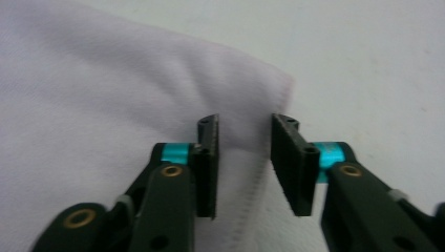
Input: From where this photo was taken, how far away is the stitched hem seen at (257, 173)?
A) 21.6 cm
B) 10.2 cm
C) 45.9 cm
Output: B) 10.2 cm
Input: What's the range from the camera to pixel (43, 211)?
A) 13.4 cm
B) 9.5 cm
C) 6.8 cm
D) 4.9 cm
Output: B) 9.5 cm
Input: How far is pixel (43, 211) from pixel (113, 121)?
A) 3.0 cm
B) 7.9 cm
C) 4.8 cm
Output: C) 4.8 cm
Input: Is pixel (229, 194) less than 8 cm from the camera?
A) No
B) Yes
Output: A) No
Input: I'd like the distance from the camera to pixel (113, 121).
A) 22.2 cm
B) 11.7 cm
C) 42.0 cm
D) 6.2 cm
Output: B) 11.7 cm
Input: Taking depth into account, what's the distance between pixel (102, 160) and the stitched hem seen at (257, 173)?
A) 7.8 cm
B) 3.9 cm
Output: A) 7.8 cm
